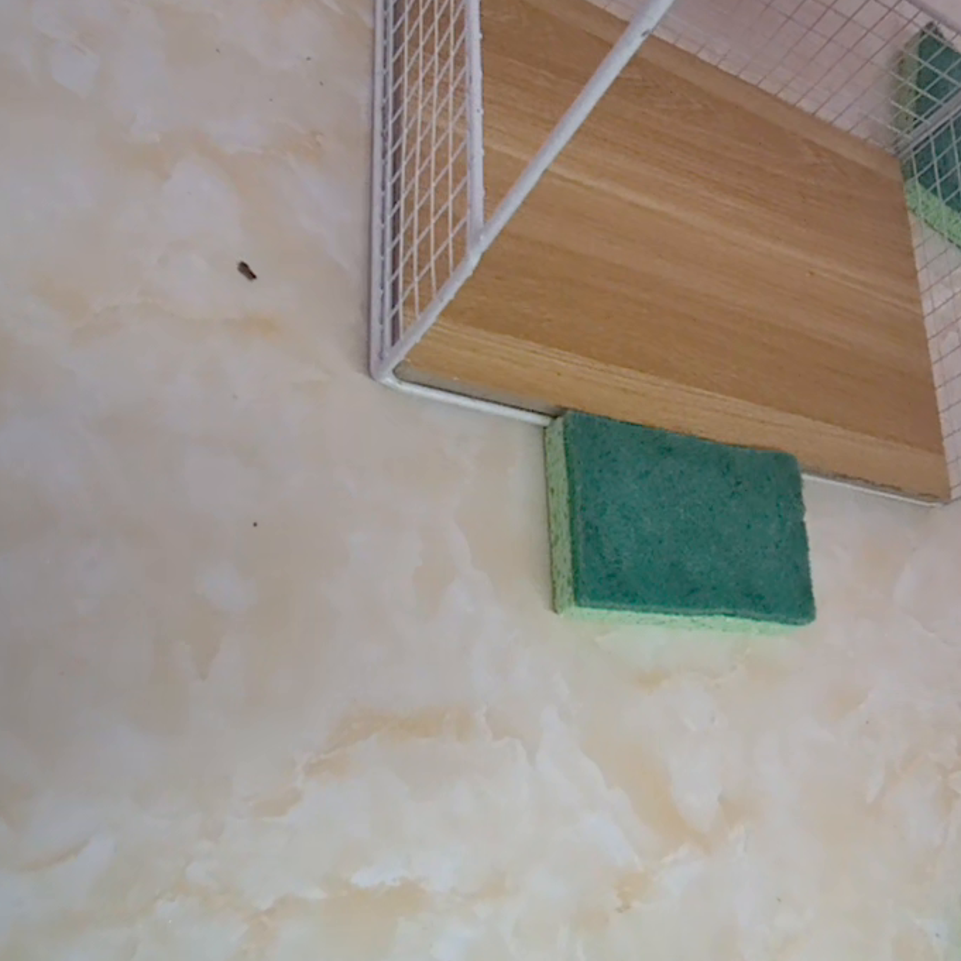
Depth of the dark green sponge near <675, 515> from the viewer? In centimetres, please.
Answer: 36.8 centimeters
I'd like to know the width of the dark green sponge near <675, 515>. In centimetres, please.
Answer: 7.3 centimeters
